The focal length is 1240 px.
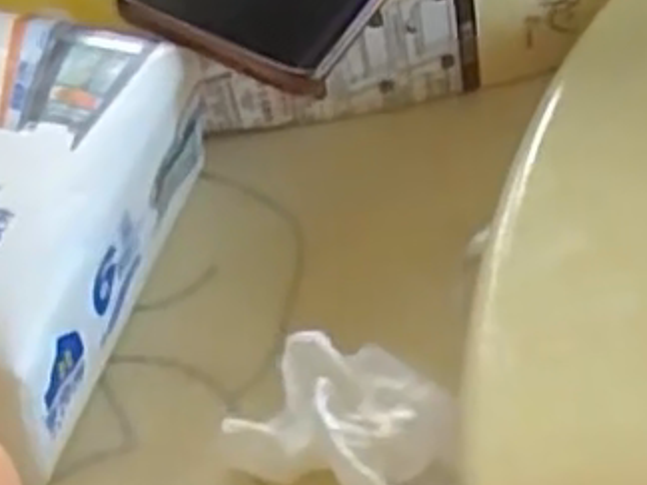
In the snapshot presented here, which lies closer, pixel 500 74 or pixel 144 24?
pixel 144 24

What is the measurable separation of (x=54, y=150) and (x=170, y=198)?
0.054 meters

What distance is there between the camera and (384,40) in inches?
16.09

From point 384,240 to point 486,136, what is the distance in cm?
5.3

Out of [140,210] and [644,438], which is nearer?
[644,438]

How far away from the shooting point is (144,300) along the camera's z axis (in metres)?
0.376

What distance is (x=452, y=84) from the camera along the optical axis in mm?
436

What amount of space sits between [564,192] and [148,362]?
13.0cm

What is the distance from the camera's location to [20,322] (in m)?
0.305

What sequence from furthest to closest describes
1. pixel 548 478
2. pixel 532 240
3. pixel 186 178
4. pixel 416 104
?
pixel 416 104 > pixel 186 178 > pixel 532 240 > pixel 548 478

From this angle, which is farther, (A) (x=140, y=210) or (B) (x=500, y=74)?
(B) (x=500, y=74)

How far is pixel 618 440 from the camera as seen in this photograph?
0.301 m

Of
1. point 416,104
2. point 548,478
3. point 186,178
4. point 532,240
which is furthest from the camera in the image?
point 416,104

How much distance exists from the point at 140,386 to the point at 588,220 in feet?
0.445

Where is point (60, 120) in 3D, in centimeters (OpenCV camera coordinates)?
(-7.4, -3.4, 34.2)

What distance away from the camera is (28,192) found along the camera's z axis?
32.3 cm

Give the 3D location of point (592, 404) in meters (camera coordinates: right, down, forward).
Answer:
(0.065, 0.039, 0.308)

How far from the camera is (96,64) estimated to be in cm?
36.0

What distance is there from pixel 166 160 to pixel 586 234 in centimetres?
12.4

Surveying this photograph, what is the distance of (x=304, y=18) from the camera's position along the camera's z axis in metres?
0.376

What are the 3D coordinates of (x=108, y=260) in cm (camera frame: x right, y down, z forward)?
(-5.9, 0.5, 33.7)

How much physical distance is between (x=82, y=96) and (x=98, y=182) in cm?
3.0

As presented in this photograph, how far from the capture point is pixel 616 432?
30.2cm
